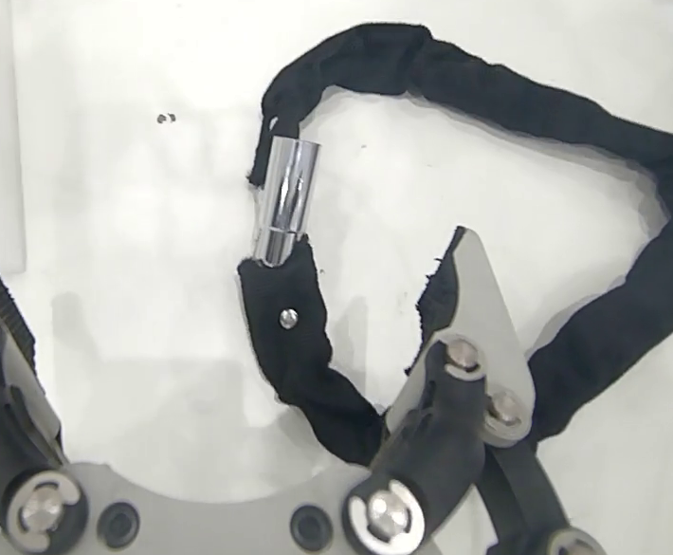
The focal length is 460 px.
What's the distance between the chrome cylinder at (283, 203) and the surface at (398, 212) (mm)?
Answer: distance from the chrome cylinder at (283, 203) to the surface at (398, 212) is roughly 65 mm
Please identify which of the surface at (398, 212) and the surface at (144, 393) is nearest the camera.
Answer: The surface at (398, 212) and the surface at (144, 393) differ in depth, and the closer of them is the surface at (144, 393).
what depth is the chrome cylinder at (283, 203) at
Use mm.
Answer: The depth of the chrome cylinder at (283, 203) is 167 mm.
